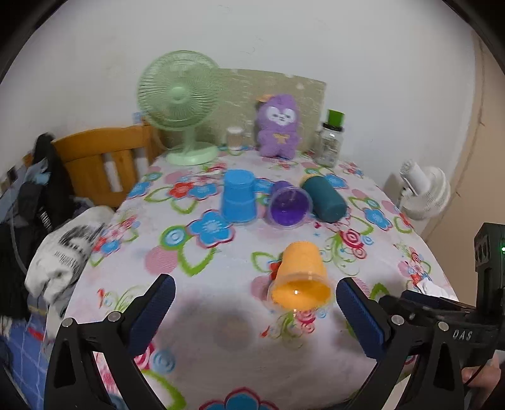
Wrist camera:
If this photo were flipped upside down, would the green fan at column 179, row 87 appear above the purple cup at column 290, row 204?
[a] yes
[b] no
b
Is it correct to say that the purple plush at column 277, row 115 sits nearer to the camera than the blue cup at column 239, row 197?
[a] no
[b] yes
a
Using a depth slice that isolates whichever of the blue cup at column 239, row 197 and the purple plush at column 277, row 115 is nearer, would the slice exclude the purple plush at column 277, row 115?
[a] no
[b] yes
b
Is the blue cup at column 239, row 197 more likely than the purple plush at column 277, row 115 to fit entirely within the robot hand?
[a] no
[b] yes
b
Pushing the green fan at column 179, row 87 in a straight line until it touches the purple cup at column 290, row 204: which way does the green fan at column 179, row 87 travel in the camera's view, right or left?
[a] right
[b] left
a
